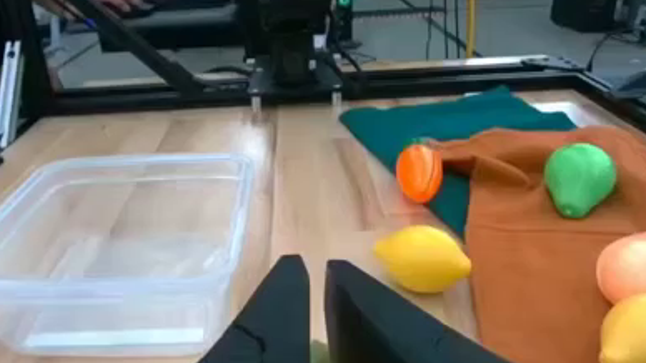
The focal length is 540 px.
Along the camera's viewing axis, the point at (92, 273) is 39 centimeters out.
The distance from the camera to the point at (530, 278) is 38 centimeters.
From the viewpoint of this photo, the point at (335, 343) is 9 centimeters away.
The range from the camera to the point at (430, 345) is 7 centimeters.
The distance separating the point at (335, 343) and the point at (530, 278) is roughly 32 centimeters.
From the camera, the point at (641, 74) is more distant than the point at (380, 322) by 58 centimeters.
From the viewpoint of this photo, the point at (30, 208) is 35 centimeters away.
